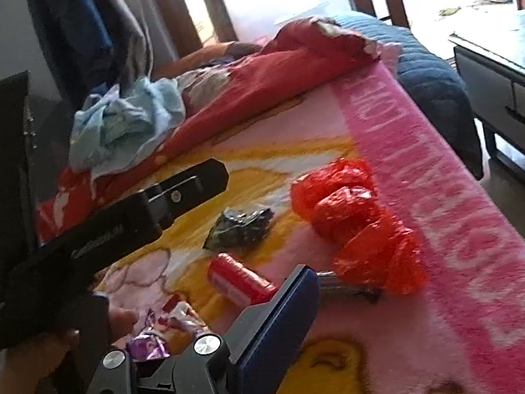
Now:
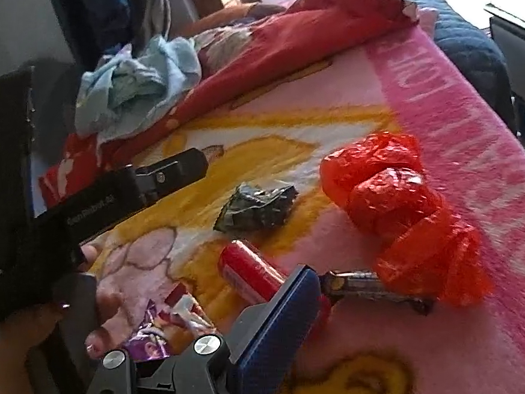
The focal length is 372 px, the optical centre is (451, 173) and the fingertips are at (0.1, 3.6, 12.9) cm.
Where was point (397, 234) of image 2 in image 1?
[349, 238]
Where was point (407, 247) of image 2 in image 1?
[356, 248]
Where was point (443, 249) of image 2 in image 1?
[385, 249]
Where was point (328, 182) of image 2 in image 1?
[297, 202]
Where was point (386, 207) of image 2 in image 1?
[340, 217]
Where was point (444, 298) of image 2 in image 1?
[387, 287]
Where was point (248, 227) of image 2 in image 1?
[232, 243]
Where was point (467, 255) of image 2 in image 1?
[405, 252]
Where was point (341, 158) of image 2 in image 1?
[306, 181]
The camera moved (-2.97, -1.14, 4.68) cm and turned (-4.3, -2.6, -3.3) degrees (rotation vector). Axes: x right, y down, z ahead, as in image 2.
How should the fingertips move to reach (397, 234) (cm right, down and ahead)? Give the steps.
Match in image 1: (349, 238)
Lens distortion: too large to triangulate
Depth ≈ 19.9 cm
Right of the camera = (x - centre x) · depth / focal length = (397 - 451) · 19.9 / 372 = -2.9 cm
Down from the camera = (y - centre y) · depth / focal length = (234 - 173) · 19.9 / 372 = 3.3 cm
Offset = (right, down, depth) - fingertips = (-2.9, 3.3, 19.9) - (0.1, 3.6, 12.9) = (-3.0, -0.3, 7.0) cm
Between the fingers? no
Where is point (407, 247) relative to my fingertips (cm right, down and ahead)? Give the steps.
Match in image 1: (356, 248)
Lens distortion: too large to triangulate
Depth ≈ 18.9 cm
Right of the camera = (x - centre x) · depth / focal length = (407 - 451) · 18.9 / 372 = -2.2 cm
Down from the camera = (y - centre y) · depth / focal length = (247 - 173) · 18.9 / 372 = 3.8 cm
Offset = (right, down, depth) - fingertips = (-2.2, 3.8, 18.9) - (0.1, 3.6, 12.9) = (-2.3, 0.2, 6.0) cm
Between the fingers? no
